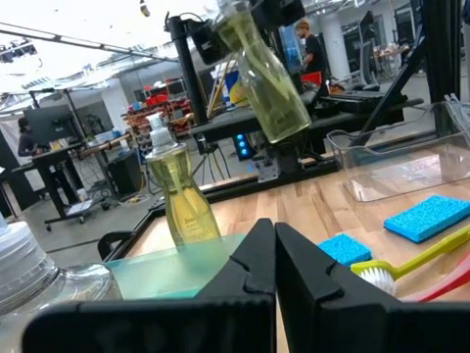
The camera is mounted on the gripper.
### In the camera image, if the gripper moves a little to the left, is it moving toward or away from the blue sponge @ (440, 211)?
away from

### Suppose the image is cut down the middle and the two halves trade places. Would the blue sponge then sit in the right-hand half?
no

